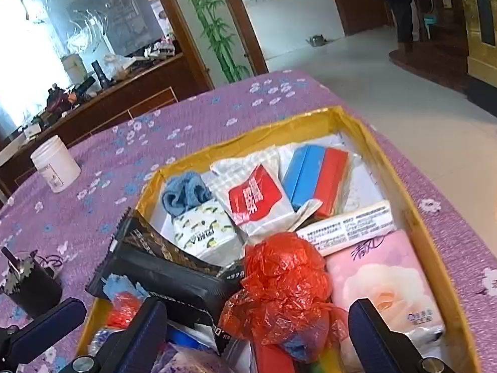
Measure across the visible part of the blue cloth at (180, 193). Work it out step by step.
Physical size: about 4.5 cm
Endpoints: (161, 203), (204, 182)
Size in pixels = sqrt((204 - 161)^2 + (203 - 182)^2) = 48 px
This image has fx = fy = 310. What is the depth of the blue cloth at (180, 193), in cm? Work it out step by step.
Distance = focal length * physical size / size in pixels = 310 * 4.5 / 48 = 29.1 cm
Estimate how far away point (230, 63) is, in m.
1.291
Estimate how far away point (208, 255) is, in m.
0.230
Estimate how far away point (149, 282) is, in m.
0.181
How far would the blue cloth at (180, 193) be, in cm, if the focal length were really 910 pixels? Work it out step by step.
Distance = focal length * physical size / size in pixels = 910 * 4.5 / 48 = 85.3 cm
